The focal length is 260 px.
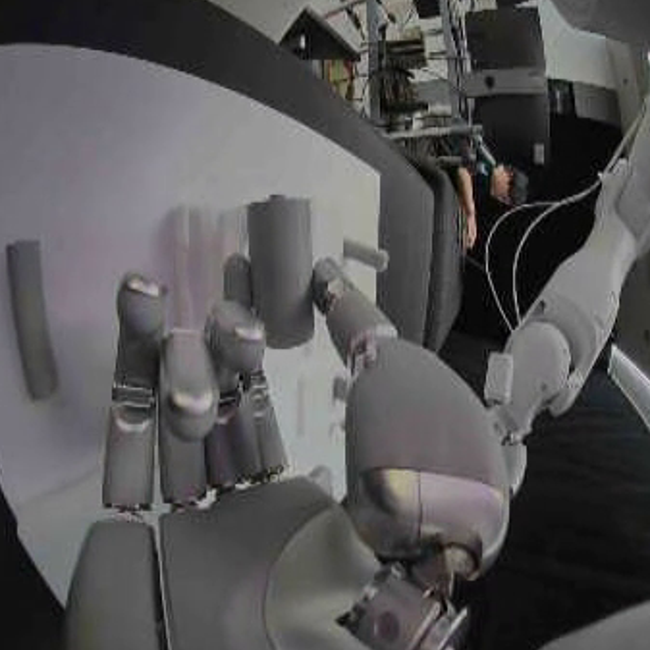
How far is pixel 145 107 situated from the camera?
0.09 metres

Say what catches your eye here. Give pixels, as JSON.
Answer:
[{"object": "grey bar", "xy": [31, 319]}]

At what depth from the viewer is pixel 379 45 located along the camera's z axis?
867mm

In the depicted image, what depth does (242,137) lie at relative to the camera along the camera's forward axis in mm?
141

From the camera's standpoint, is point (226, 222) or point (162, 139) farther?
point (226, 222)

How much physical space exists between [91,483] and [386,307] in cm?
39.4

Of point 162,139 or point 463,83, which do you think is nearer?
point 162,139

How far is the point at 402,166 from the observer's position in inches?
15.99

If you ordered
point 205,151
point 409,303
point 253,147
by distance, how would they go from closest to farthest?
1. point 205,151
2. point 253,147
3. point 409,303

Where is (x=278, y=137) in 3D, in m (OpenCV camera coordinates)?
(-0.031, -0.108, 0.166)

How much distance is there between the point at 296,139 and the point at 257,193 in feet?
0.19

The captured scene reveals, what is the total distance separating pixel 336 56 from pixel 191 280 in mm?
1221

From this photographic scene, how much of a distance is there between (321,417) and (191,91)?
0.25 metres

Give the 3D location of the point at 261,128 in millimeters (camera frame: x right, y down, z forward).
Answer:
(-40, -107, 152)

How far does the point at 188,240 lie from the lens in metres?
0.11

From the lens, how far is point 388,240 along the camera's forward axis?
377 millimetres

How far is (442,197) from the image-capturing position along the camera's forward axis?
2.899 ft

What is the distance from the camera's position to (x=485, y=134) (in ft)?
3.04
